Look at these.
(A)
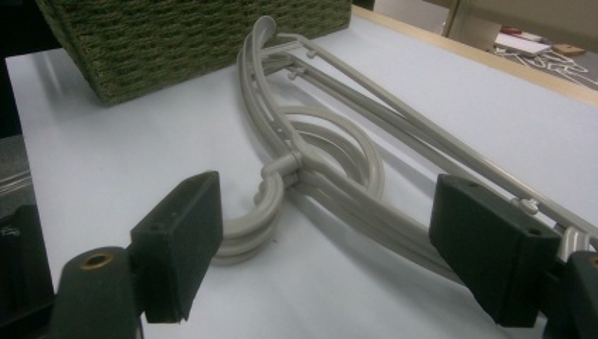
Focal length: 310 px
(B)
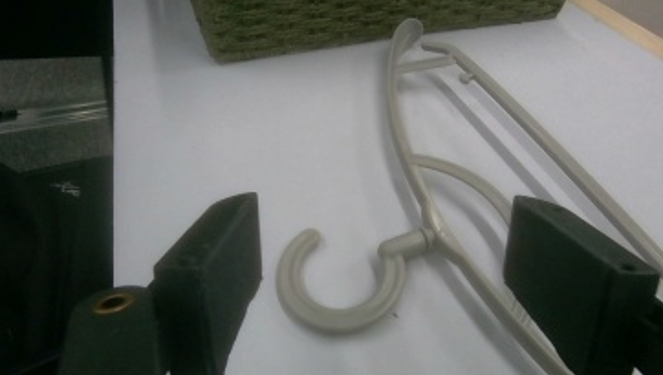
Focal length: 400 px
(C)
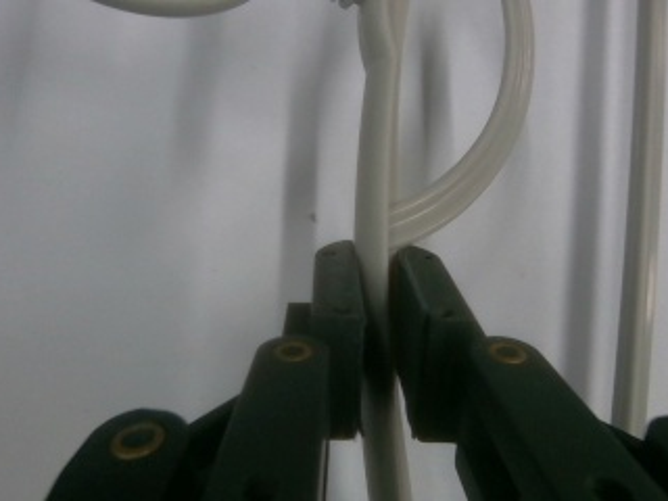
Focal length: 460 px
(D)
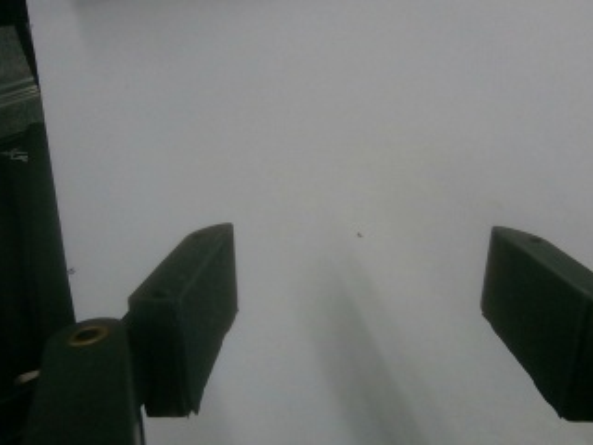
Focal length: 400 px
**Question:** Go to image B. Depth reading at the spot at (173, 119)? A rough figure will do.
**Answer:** Around 28 centimetres

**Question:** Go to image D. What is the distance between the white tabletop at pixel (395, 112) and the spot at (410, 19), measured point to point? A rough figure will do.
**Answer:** Around 9 centimetres

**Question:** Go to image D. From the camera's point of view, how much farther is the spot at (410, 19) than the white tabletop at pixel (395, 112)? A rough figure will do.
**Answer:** Around 4 centimetres

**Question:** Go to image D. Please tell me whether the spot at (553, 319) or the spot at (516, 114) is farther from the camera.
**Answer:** The spot at (516, 114)

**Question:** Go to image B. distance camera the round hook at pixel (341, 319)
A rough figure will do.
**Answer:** Around 19 centimetres

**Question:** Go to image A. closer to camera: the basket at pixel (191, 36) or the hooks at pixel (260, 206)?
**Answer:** The hooks

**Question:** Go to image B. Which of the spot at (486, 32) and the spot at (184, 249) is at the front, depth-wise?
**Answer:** The spot at (184, 249)

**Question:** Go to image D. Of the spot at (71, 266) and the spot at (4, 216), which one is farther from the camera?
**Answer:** The spot at (4, 216)

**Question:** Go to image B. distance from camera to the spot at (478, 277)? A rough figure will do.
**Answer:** Around 20 centimetres

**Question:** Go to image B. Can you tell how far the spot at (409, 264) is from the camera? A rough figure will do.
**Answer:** Around 22 centimetres

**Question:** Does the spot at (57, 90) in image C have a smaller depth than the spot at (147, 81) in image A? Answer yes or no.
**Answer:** Yes

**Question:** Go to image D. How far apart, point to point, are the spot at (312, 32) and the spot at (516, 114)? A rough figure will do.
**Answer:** Around 14 centimetres

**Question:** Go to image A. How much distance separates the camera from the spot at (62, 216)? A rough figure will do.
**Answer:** Around 23 centimetres

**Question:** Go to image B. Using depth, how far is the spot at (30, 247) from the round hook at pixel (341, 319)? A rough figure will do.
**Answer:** Around 22 centimetres

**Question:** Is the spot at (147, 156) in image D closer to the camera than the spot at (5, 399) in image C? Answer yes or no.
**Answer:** No

